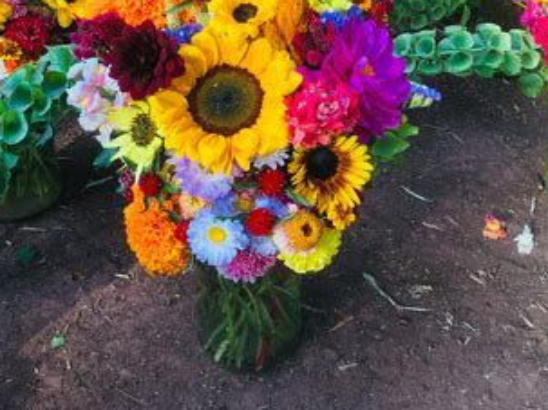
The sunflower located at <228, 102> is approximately 0.12 meters in width.
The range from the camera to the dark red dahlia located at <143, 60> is 0.93 meters.
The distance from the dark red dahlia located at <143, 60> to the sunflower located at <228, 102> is 0.10 meters.
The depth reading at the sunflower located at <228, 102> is 1.00 meters.
